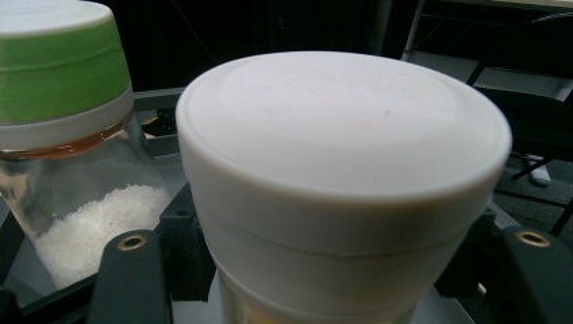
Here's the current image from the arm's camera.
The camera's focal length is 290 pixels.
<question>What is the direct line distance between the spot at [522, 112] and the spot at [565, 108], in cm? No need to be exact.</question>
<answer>16 cm</answer>
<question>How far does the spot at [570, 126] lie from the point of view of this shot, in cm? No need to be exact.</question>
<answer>98 cm</answer>
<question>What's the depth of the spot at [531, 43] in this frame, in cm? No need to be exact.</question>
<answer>81 cm</answer>
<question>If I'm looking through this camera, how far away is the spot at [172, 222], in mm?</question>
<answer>72 mm</answer>
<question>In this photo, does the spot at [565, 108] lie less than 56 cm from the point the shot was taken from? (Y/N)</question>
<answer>N</answer>
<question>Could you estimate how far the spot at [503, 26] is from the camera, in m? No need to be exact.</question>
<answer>1.41 m</answer>
